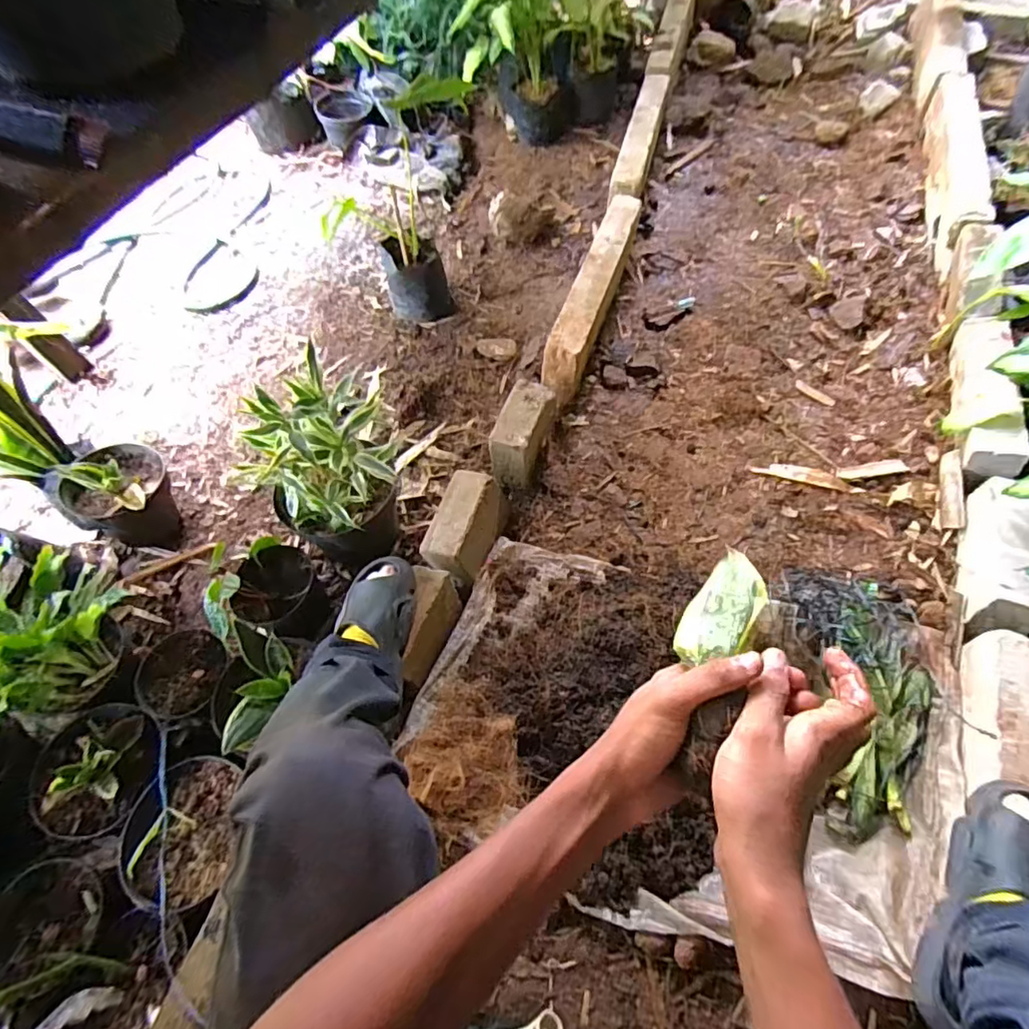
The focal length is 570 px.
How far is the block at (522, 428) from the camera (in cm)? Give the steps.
Edges: (541, 384), (500, 484)
Real size ≈ 21.8 cm
Apparent size = sqrt((541 - 500)^2 + (484 - 384)^2) = 108 px
Distance from the camera = focal length * real size / apparent size = 570 * 21.8 / 108 = 115.1 cm
